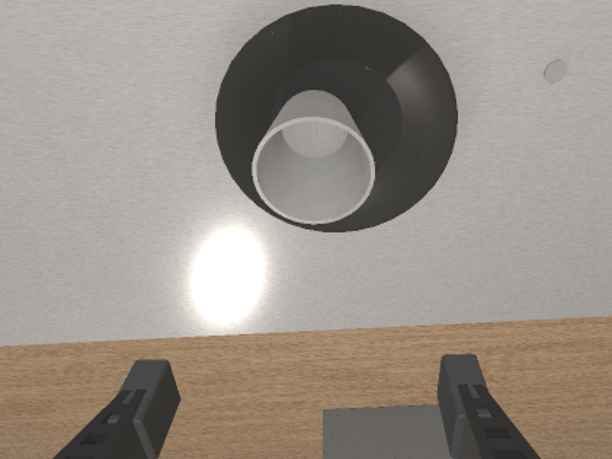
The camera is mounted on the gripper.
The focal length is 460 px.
Q: Which of the plate located at column 365, row 80 or the spot at column 561, row 368 is the shorter distance from the camera? Answer in a sentence.
A: The closer one is the plate located at column 365, row 80.
Q: Which of the spot at column 387, row 440 or the coin located at column 556, row 71 is the shorter distance from the camera? Answer in a sentence.
A: The closer one is the coin located at column 556, row 71.
Q: Which of the cup located at column 313, row 161 or the spot at column 375, row 433 is the shorter distance from the camera? Answer in a sentence.
A: The closer one is the cup located at column 313, row 161.
Q: Which of the spot at column 502, row 352 or the spot at column 156, row 333 is the shorter distance from the camera? Answer in a sentence.
A: The closer one is the spot at column 156, row 333.
